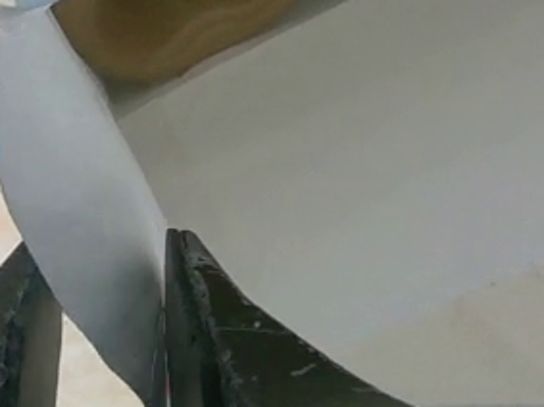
| farther from viewpoint the spot at pixel (533, 143) vs the spot at pixel (518, 25) | the spot at pixel (518, 25) |
| the spot at pixel (200, 302) observed depth | 11.0 cm |
| camera proximity the spot at pixel (481, 392) vs the spot at pixel (50, 292) | the spot at pixel (50, 292) |
| z offset the spot at pixel (435, 73) from the spot at pixel (177, 386) | 16.0 cm |
| the spot at pixel (200, 302) distance from the spot at pixel (481, 392) | 9.2 cm |
